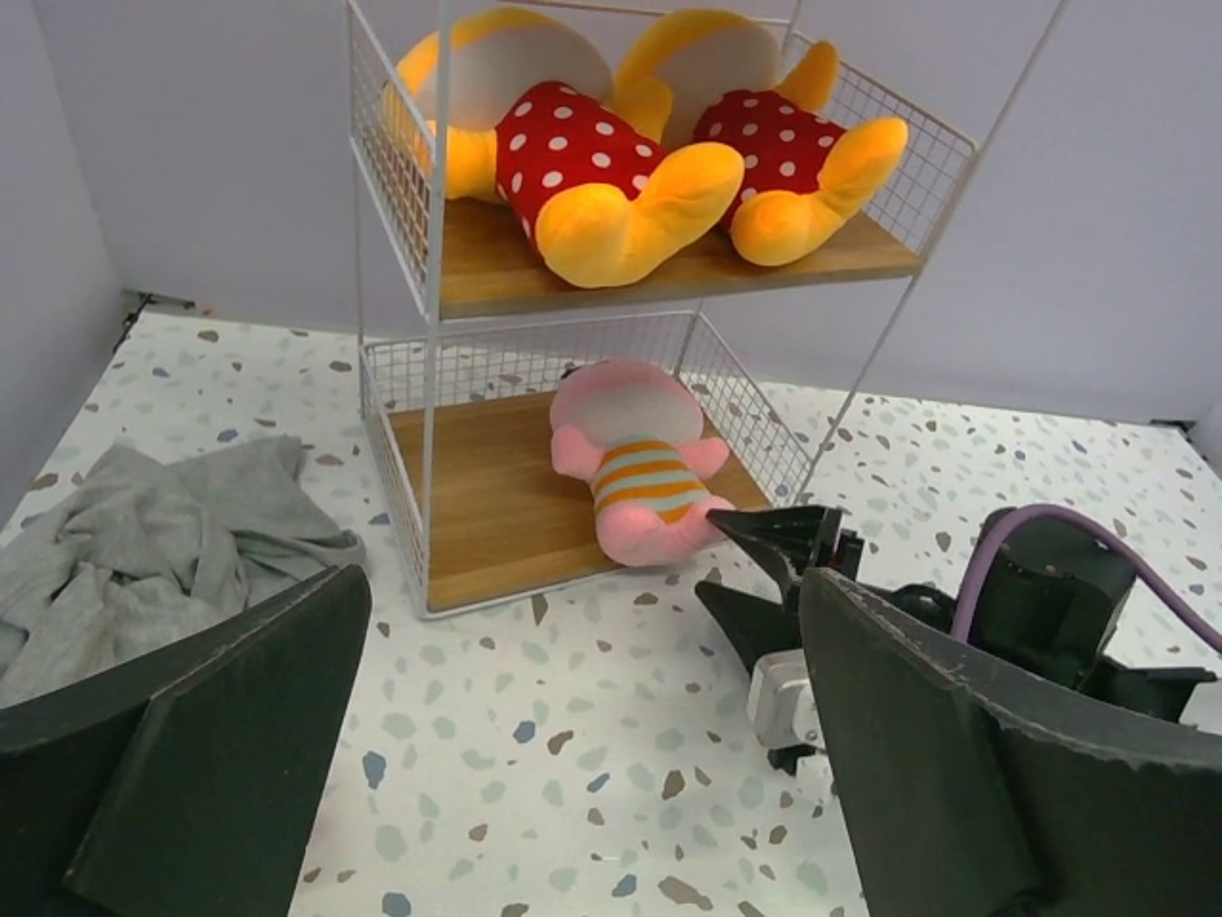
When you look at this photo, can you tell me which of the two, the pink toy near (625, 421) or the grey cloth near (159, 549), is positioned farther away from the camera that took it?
The pink toy
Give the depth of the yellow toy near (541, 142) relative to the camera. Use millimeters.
About 322 mm
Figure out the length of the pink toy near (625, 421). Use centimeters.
About 16.3 cm
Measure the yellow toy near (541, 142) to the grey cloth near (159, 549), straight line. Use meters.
About 0.315 m
